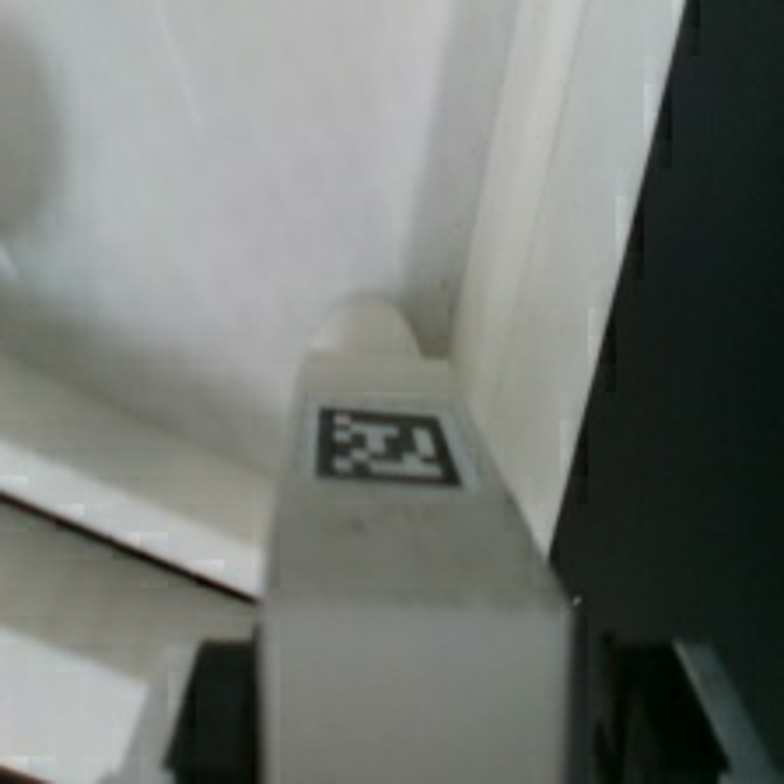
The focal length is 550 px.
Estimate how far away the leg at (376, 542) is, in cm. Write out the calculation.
Actual size ≈ 3.3 cm
Edge pixels: (271, 542), (530, 542)
Size in the image = 530 - 271 = 259 px
Distance from the camera = focal length × actual size / size in the image = 550 × 3.3 / 259 = 7.0 cm
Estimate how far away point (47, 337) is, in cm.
13.1
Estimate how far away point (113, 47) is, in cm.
12.5
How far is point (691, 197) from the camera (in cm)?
15.1
